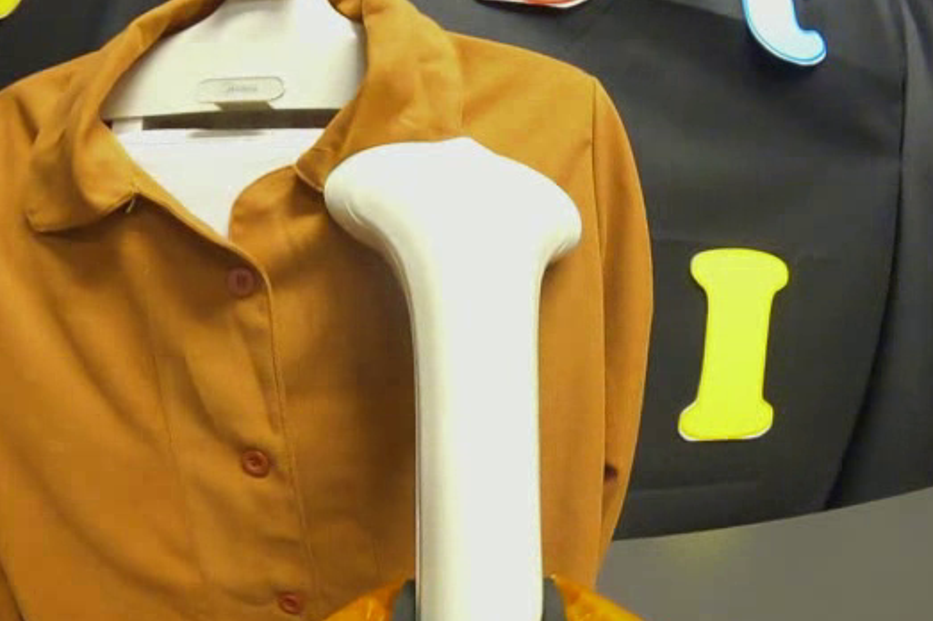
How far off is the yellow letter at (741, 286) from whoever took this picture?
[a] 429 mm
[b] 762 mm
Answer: b
